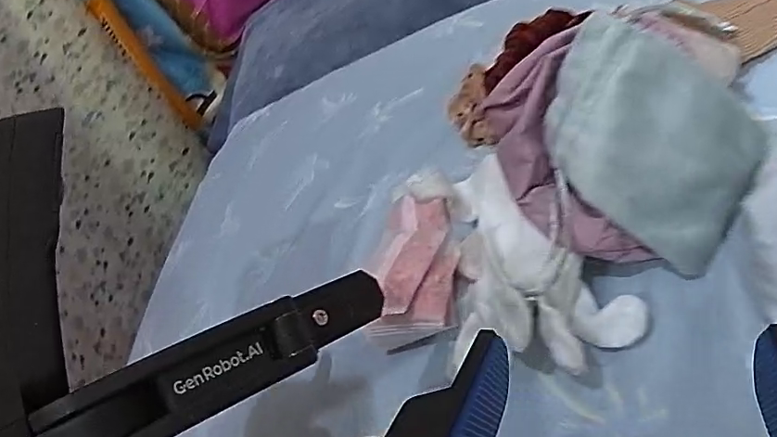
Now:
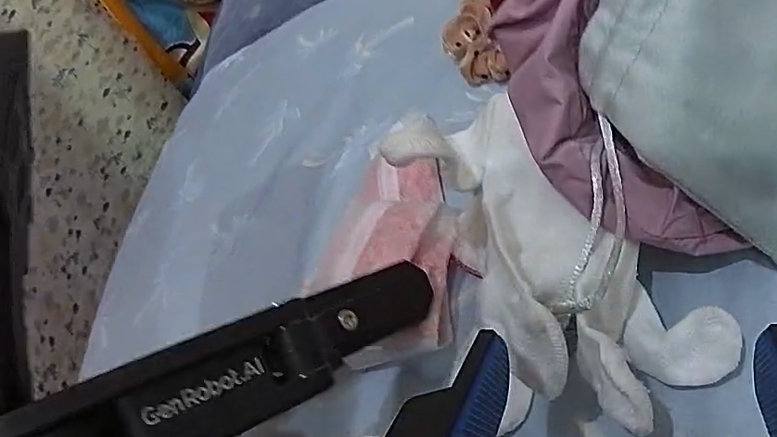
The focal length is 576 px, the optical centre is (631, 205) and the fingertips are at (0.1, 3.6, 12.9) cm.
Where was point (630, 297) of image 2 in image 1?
[575, 288]
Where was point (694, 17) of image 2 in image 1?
[617, 102]
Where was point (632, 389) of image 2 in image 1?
[574, 345]
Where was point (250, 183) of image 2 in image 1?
[289, 220]
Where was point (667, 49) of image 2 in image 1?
[599, 124]
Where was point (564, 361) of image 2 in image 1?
[529, 327]
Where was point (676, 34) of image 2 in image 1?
[605, 114]
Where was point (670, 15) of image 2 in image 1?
[602, 101]
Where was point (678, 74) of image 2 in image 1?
[605, 141]
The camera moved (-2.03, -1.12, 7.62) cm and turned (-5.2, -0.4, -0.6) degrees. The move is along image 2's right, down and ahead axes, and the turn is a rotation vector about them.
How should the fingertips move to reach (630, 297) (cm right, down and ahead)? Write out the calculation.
In image 1: (575, 288)
Lens distortion: small
With the camera's turn undone = (575, 288) rotated by (5.2, 0.4, 0.6) degrees = (579, 235)
Parallax in y = 235 - 297 = -62 px
Pixels from centre = 235 - 205 = 30 px
Depth = (focal length × move down - pixels from centre × move ahead) / parallax = (576 × (-1.12) - 30 × 7.62) / (-62) = (-645.12 - 228.6) / (-62) = -873.72 / (-62) = 14.1 cm
Right of the camera = (x - centre x) × depth / focal length = (630 - 631) × 14.1 / 576 = 0.0 cm
Down from the camera = (y - centre y) × depth / focal length = (297 - 205) × 14.1 / 576 = 2.3 cm
Offset = (right, down, depth) - fingertips = (0.0, 2.3, 14.1) - (0.1, 3.6, 12.9) = (-0.1, -1.3, 1.2) cm
Between the fingers? maybe
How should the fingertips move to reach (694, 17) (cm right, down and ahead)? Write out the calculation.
In image 1: (617, 102)
Lens distortion: small
With the camera's turn undone = (617, 102) rotated by (5.2, 0.4, 0.6) degrees = (622, 47)
Parallax in x = 622 - 694 = -72 px
Pixels from centre = 622 - 631 = -9 px
Depth = (focal length × move right - pixels from centre × move ahead) / parallax = (576 × (-2.03) - (-9) × 7.62) / (-72) = (-1169.28 - (-68.58)) / (-72) = -1100.7 / (-72) = 15.3 cm
Right of the camera ≈ 1.7 cm
Down from the camera ≈ -5.2 cm
Offset = (right, down, depth) - fingertips = (1.7, -5.2, 15.3) - (0.1, 3.6, 12.9) = (1.6, -8.8, 2.4) cm
Between the fingers? no
